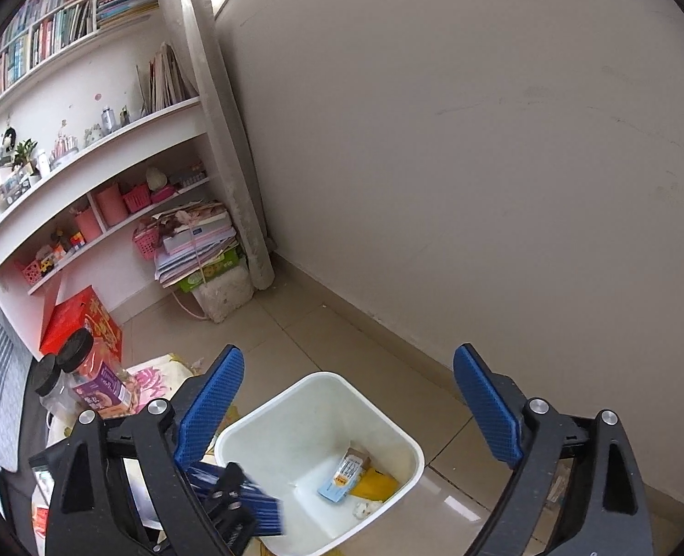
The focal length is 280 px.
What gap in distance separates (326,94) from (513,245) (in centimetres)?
42.4

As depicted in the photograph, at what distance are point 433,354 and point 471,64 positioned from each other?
1.825 ft

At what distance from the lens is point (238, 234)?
3.040ft

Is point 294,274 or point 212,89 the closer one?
point 212,89

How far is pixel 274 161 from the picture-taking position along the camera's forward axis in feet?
2.500

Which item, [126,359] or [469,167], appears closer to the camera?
[469,167]

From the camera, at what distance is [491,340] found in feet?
1.421

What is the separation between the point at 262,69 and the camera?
567 mm

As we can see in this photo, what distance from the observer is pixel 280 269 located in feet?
3.673

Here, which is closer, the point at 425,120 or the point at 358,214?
the point at 425,120

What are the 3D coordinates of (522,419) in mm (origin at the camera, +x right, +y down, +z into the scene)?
(53, 42, 63)

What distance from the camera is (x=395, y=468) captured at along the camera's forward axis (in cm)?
40.1

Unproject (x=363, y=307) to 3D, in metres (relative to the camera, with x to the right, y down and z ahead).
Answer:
(0.058, 0.080, 0.758)

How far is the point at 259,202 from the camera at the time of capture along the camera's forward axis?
98.5 cm

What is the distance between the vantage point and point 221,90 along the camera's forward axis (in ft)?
2.171

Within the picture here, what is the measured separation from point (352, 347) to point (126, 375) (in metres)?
0.581

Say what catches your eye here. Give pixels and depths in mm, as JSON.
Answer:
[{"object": "light blue packet", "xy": [344, 478], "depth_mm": 440}, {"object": "bin", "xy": [277, 414], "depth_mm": 382}, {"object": "yellow wrapper", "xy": [376, 485], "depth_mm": 435}, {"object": "beige wall", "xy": [488, 156], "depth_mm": 293}, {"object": "white tissue wad", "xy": [364, 509], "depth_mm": 396}]

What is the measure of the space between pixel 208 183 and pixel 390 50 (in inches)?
37.26
